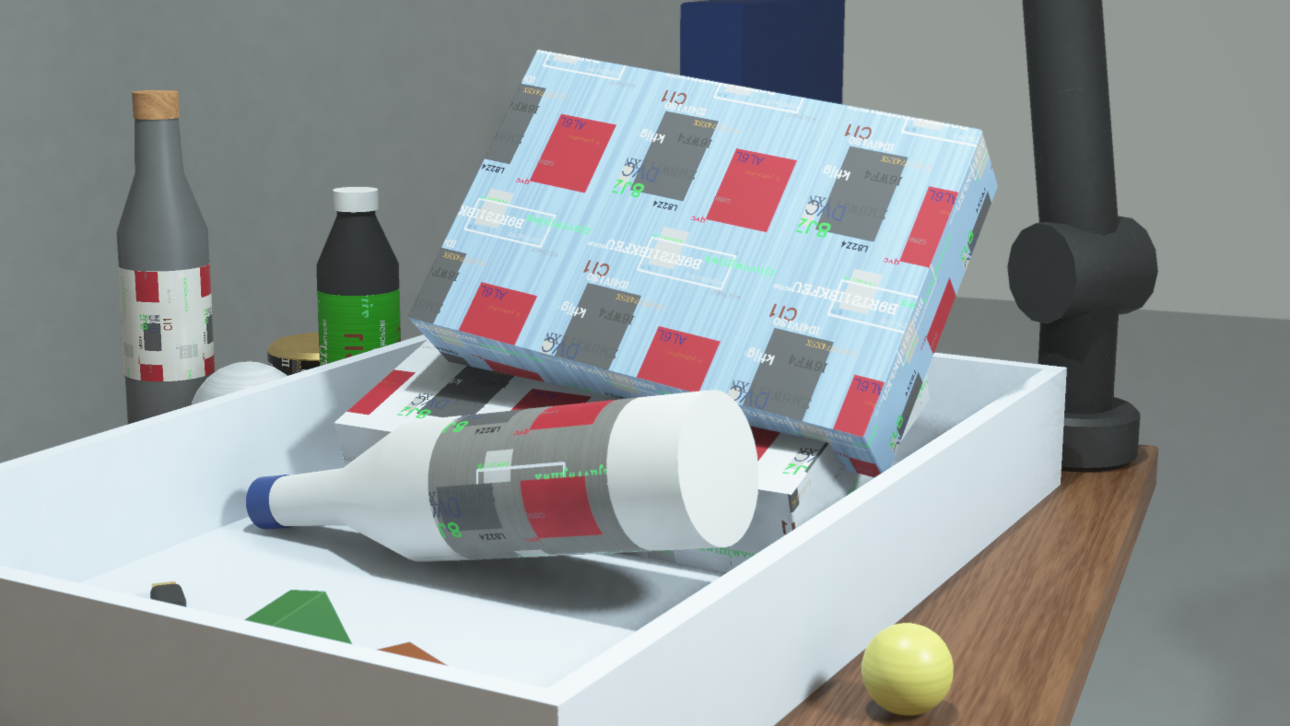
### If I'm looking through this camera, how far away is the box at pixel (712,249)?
103.1 cm

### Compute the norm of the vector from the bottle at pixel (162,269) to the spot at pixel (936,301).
53.2 cm

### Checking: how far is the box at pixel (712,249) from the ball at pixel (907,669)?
31.1 cm

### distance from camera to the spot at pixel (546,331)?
104.1 cm

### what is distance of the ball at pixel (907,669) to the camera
79.9 cm

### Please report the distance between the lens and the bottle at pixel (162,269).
124.2 cm

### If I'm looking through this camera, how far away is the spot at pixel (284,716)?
70.3 cm

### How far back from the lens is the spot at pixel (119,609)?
73.5 cm

